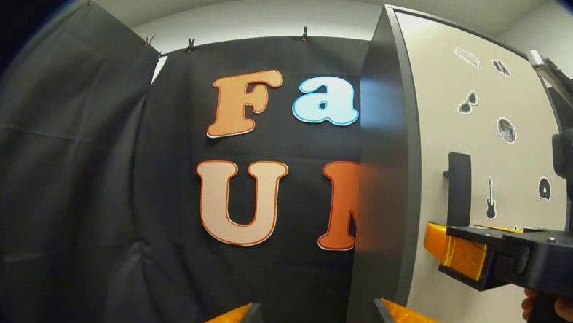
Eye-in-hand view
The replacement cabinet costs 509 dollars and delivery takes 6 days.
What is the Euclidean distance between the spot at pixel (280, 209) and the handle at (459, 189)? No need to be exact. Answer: 594 mm
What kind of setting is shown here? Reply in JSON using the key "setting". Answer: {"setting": "indoor room with a cabinet in front of a wall hung with a black sheet"}
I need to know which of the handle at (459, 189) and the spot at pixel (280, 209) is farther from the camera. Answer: the spot at pixel (280, 209)
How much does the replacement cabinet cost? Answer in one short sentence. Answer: The replacement cabinet costs 509 dollars.
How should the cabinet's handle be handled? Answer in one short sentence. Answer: Grip the upright black handle firmly and pull it gently.
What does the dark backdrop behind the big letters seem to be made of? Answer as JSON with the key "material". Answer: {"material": "fabric"}
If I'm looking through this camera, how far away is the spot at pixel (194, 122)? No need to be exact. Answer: 868 mm
